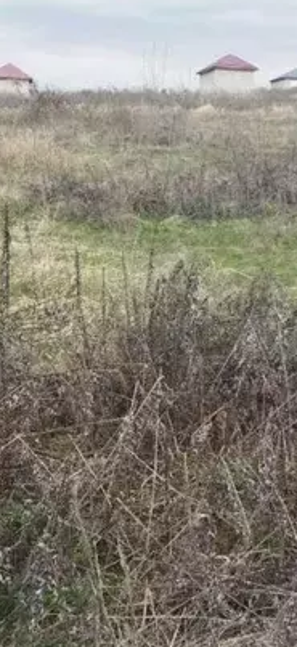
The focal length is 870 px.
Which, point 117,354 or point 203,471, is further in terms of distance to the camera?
point 117,354

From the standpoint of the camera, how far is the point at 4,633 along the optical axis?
281 centimetres

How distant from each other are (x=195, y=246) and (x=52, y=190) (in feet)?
9.54

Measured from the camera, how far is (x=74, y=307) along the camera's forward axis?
539 centimetres

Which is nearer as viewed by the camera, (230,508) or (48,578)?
(48,578)

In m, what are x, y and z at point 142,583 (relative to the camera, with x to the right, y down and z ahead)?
(-0.02, 0.87, 2.92)

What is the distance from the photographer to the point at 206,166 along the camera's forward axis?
1213 centimetres

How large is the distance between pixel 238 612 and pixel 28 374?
1.75 m

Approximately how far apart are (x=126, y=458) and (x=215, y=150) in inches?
449

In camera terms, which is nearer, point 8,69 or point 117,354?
point 117,354

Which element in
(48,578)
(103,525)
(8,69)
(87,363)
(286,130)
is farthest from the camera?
(8,69)

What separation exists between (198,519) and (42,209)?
312 inches

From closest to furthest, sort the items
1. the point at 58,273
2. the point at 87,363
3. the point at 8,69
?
the point at 87,363
the point at 58,273
the point at 8,69

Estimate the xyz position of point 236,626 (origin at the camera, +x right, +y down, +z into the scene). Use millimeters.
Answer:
(270, 927, 2664)

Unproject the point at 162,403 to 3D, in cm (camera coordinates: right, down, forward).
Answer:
(7, 36, 389)

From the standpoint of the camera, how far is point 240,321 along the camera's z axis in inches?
185

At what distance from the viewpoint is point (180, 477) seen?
3458 millimetres

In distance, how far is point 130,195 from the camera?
34.6ft

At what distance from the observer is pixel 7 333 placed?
4.79m

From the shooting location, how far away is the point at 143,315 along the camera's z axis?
15.6 feet

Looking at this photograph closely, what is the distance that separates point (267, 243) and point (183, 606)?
20.6 ft

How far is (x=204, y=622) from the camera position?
2.68m

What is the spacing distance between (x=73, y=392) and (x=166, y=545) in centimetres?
106
